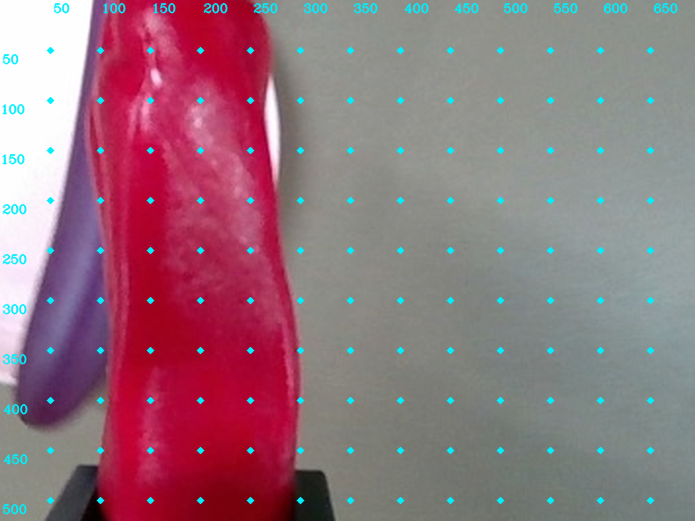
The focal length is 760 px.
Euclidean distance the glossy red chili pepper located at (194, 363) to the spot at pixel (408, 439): 227 mm
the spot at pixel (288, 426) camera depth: 128 mm
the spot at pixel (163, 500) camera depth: 122 mm
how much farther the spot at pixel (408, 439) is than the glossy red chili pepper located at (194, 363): 213 mm
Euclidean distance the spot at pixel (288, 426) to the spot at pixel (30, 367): 178 mm
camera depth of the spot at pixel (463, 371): 332 mm
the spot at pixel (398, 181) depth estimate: 323 mm
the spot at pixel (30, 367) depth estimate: 270 mm
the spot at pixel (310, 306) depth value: 326 mm
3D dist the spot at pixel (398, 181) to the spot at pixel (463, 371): 85 mm
